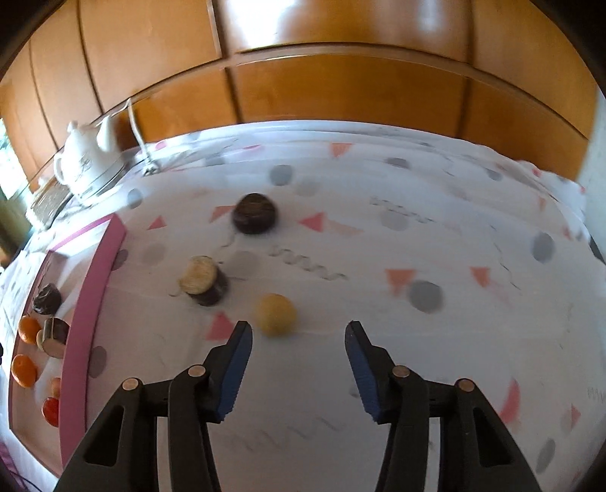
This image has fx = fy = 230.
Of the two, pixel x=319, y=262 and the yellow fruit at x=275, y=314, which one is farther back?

Pixel x=319, y=262 is the more distant one.

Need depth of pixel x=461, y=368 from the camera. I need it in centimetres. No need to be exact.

Somewhere near 12 centimetres.

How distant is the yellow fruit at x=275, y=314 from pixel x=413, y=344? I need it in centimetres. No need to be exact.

About 9 centimetres, straight-line.

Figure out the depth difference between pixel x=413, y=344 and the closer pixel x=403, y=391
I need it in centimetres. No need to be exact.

7 centimetres behind.

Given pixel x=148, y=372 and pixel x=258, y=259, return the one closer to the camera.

Pixel x=148, y=372 is in front.

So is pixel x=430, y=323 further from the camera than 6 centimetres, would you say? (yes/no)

Yes.

